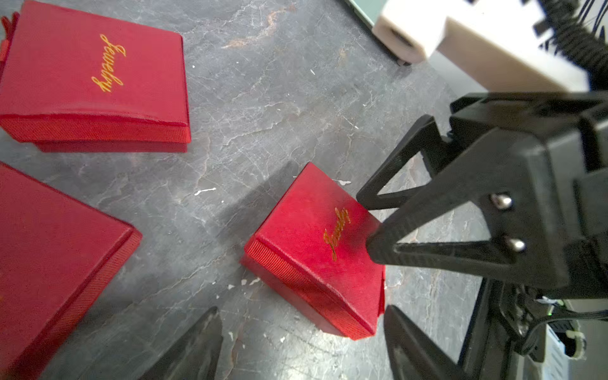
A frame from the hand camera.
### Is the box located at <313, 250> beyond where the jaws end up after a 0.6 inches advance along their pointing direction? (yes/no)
yes

